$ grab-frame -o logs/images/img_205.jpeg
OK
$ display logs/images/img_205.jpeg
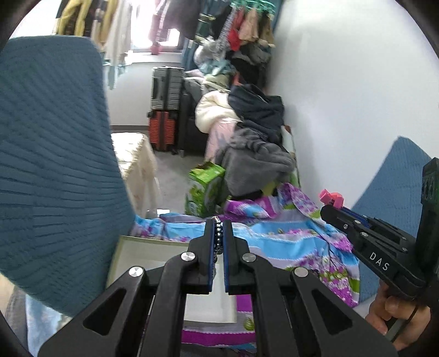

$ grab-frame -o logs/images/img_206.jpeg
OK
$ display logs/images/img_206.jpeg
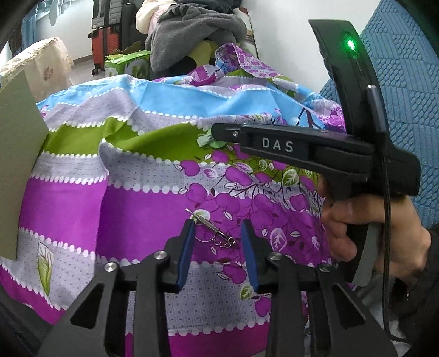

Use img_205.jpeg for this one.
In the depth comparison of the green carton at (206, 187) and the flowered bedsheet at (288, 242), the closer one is the flowered bedsheet.
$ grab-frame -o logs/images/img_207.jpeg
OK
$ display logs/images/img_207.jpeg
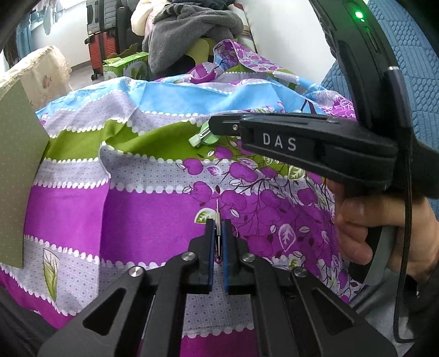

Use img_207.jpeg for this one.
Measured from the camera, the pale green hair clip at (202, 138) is 163 millimeters away.
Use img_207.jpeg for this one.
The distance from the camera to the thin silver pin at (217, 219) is 127 millimeters.
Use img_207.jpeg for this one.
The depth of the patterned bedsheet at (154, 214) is 124 millimeters.
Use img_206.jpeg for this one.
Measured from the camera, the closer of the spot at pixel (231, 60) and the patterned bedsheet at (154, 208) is the patterned bedsheet at (154, 208).
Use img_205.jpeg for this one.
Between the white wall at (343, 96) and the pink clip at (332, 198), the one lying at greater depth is the white wall.
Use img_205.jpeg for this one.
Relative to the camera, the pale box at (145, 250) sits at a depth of 350 millimeters.
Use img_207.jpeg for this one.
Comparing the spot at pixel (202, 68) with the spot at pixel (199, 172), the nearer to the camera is the spot at pixel (199, 172).
